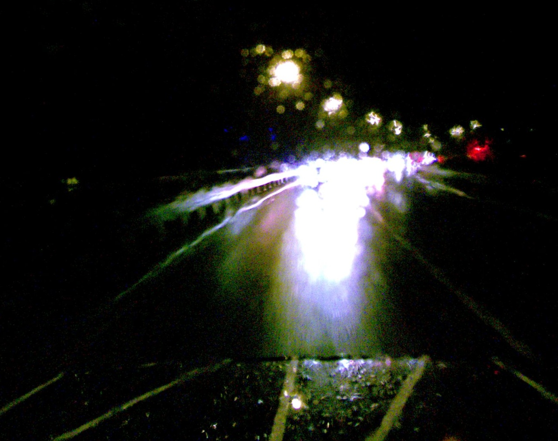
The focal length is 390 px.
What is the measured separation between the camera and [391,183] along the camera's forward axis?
77.0ft

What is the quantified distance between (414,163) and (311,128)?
2371cm

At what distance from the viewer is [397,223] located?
974 centimetres

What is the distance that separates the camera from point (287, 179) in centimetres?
2603

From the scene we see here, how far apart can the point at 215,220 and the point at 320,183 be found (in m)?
11.1

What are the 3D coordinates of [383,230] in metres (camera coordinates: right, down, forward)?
(2.39, 0.22, 8.89)

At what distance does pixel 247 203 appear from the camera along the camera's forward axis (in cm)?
1422

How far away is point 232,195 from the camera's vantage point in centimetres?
1271

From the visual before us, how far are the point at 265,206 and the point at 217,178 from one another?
765 centimetres

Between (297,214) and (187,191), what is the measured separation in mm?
6829

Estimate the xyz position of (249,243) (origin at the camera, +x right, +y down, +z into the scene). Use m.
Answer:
(-0.59, 0.45, 8.01)

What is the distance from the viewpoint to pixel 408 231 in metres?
8.59

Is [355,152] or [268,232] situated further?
[355,152]

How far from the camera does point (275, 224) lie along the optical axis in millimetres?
10166

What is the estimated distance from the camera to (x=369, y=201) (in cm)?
1452

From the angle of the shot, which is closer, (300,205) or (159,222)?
(159,222)

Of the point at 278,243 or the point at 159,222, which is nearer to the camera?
the point at 159,222

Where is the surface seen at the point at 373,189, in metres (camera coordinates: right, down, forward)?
(4.78, -1.55, 19.50)

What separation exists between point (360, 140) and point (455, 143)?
18738 millimetres

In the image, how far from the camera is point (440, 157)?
7140 centimetres

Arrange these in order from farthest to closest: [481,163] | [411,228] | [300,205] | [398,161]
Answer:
[398,161], [481,163], [300,205], [411,228]

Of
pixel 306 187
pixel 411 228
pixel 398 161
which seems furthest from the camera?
pixel 398 161

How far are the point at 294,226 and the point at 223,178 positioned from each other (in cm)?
1281
